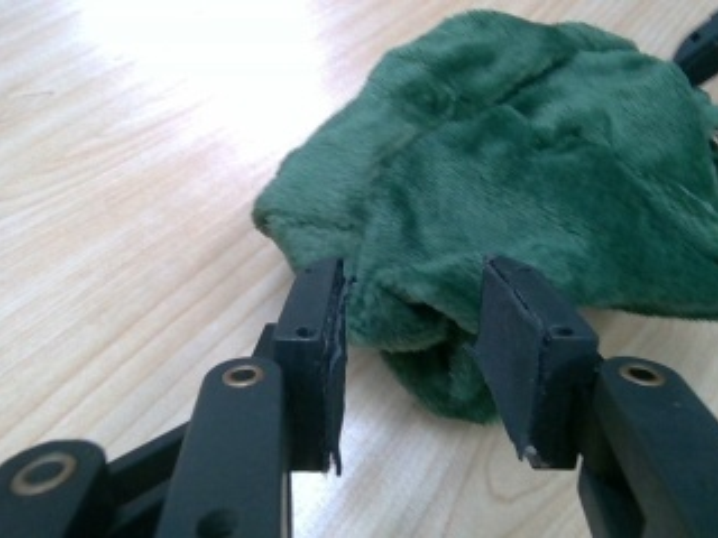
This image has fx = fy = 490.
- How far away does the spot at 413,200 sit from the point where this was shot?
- approximately 14 cm
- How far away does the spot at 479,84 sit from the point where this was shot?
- approximately 16 cm
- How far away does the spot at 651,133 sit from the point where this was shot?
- approximately 15 cm
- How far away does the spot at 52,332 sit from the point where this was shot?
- approximately 18 cm
